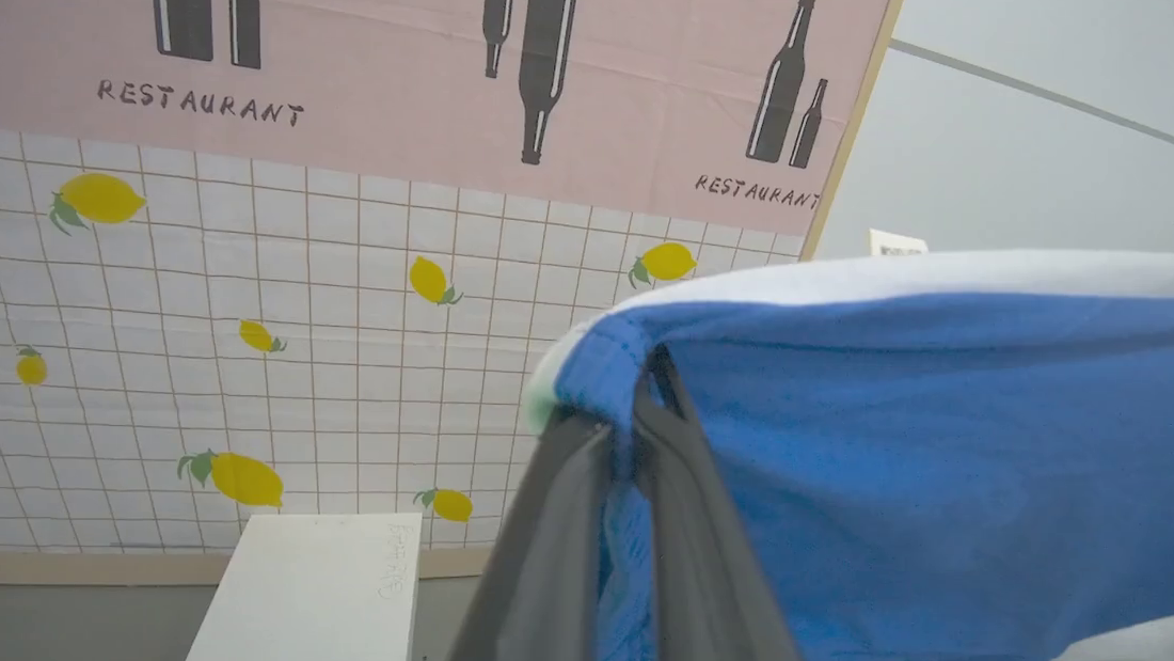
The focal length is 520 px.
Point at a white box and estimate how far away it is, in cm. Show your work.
Pixel: (305, 613)
Edge pixels: (207, 609), (414, 609)
Span in pixels = 414 - 207 = 207 px
True span ≈ 21.9 cm
Depth = focal length * true span / span in pixels = 520 * 21.9 / 207 = 55.0 cm
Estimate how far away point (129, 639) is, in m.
0.62
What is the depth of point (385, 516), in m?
0.70
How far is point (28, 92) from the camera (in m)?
0.42
